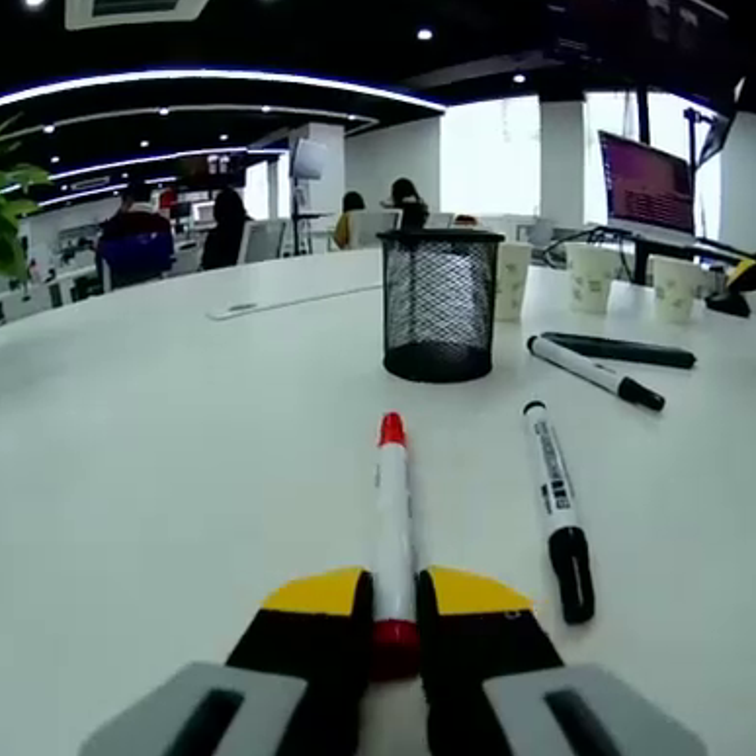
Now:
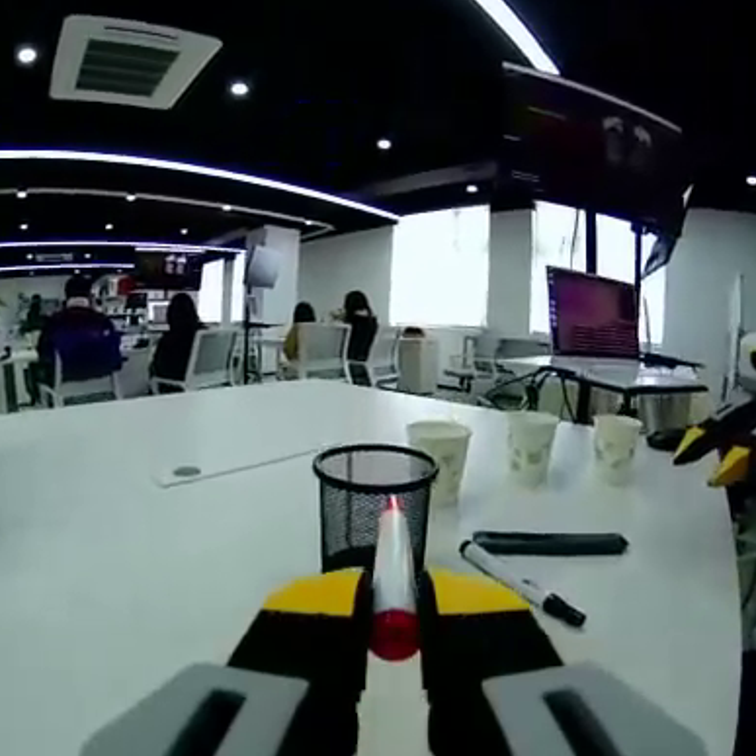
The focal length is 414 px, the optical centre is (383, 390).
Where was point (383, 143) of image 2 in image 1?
[424, 33]
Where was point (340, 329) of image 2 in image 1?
[391, 214]
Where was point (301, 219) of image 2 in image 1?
[344, 115]
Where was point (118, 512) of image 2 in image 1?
[169, 342]
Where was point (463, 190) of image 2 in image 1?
[511, 80]
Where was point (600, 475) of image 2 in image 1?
[662, 315]
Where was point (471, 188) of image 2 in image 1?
[518, 78]
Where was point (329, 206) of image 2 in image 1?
[372, 99]
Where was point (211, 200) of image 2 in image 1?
[249, 103]
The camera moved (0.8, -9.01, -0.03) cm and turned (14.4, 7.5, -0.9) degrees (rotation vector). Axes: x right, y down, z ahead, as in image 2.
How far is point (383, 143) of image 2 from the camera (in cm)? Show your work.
In image 1: (424, 33)
Lens distortion: too large to triangulate
Depth ≈ 332.1 cm
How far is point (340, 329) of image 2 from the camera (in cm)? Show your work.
In image 1: (391, 214)
Lens distortion: too large to triangulate
Depth ≈ 331.1 cm
